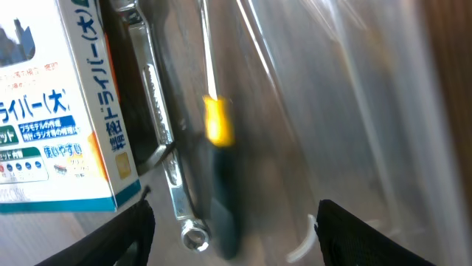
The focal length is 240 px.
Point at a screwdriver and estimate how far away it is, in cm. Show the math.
Location: (218, 125)
Edge pixels: (206, 130), (233, 128)
Span in the image = √((233 − 206)² + (130 − 128)²) = 27 px
Real span ≈ 1.7 cm
Depth = focal length × real span ÷ span in the image = 240 × 1.7 ÷ 27 = 15.1 cm
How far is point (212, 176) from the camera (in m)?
0.158
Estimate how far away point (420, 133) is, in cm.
15.0
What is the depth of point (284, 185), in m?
0.159
